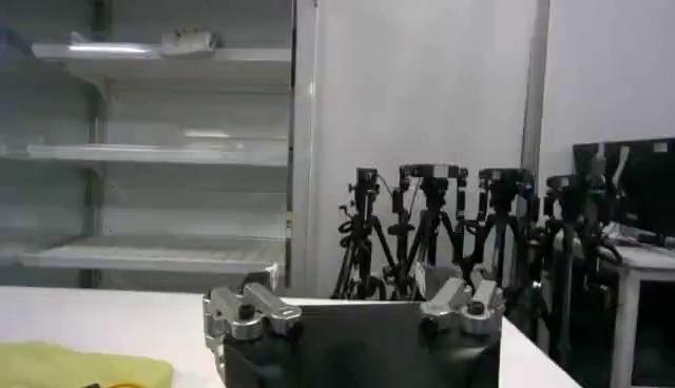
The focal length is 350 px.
The extra depth of the point at (x=538, y=133) over the point at (x=30, y=74) is 0.5 meters.
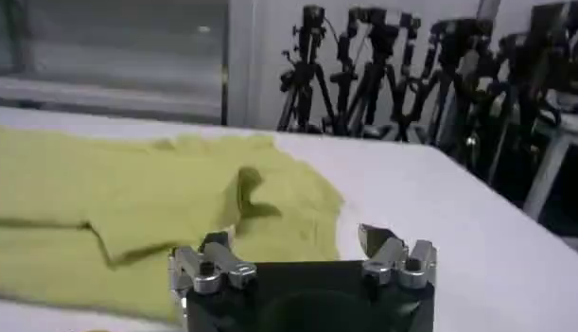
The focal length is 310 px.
The extra depth of the point at (x=416, y=59) over the point at (x=507, y=218) is 1.1 meters.
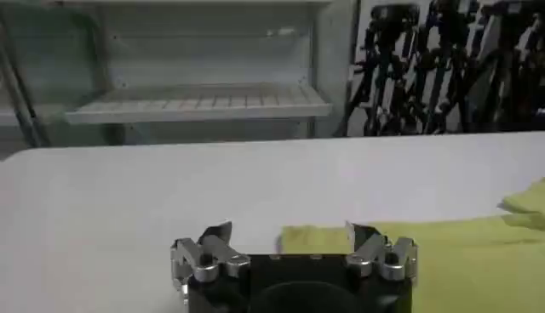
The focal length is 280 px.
The extra depth of the point at (x=299, y=119) over the point at (x=148, y=246) is 1.0 meters.
